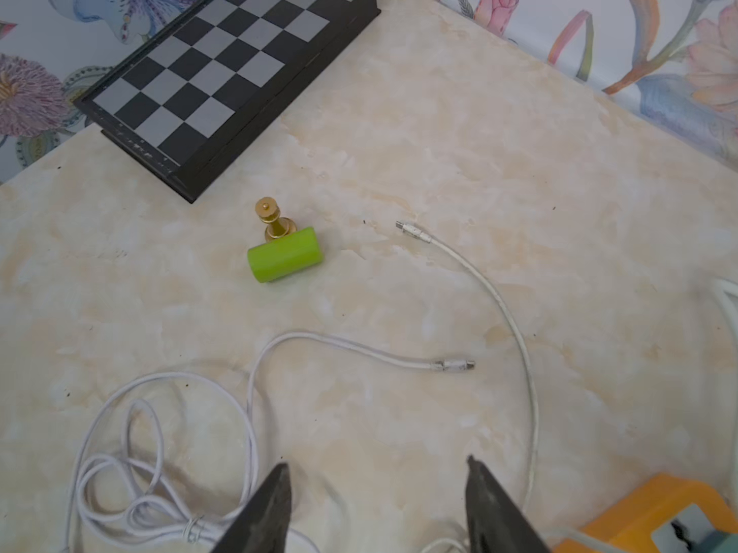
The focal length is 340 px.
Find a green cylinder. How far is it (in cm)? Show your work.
Position in the image: (293, 252)
Edges: (251, 268), (318, 243)
Size in the image = sqrt((318 - 251)**2 + (268 - 243)**2) = 72 px
Real size ~ 5.8 cm
Depth = focal length * real size / size in the image = 340 * 5.8 / 72 = 27.4 cm
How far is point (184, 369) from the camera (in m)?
0.276
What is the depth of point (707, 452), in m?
0.230
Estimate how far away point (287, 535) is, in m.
0.078
